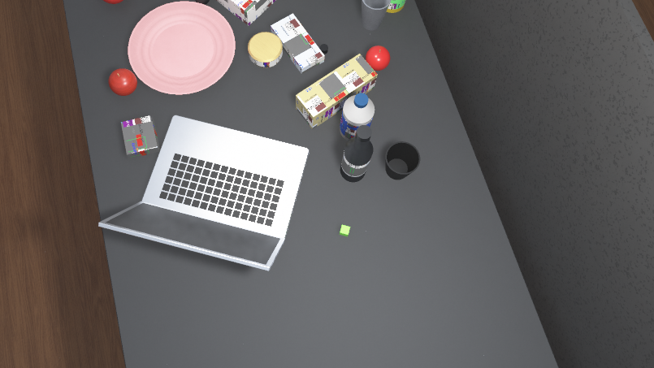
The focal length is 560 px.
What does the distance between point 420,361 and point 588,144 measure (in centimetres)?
55.6

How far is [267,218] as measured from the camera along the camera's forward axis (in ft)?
4.153

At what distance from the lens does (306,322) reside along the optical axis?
3.989 ft

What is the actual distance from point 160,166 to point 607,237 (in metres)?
0.932

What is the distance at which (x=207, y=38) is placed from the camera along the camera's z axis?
4.611ft

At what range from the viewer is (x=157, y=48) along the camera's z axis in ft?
4.560

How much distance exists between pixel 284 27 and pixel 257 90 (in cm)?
17.5

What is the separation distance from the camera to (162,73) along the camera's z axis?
4.487 feet

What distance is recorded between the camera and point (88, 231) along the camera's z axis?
6.220 ft

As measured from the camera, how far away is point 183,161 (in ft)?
4.251

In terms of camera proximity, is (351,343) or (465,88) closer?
(351,343)

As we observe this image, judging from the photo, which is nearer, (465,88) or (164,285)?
(164,285)

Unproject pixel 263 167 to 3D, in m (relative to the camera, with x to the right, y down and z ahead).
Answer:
(-0.147, -0.038, 1.303)

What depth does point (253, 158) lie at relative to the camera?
1.308 metres

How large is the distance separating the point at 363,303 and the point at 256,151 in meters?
0.423

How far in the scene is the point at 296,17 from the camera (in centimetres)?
140.8

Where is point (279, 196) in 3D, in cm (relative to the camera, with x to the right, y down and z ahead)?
(-10.7, 3.0, 128.3)

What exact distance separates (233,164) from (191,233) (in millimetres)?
231

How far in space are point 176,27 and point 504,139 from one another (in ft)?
2.773

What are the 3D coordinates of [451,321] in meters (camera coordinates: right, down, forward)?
(0.269, 0.297, 1.233)
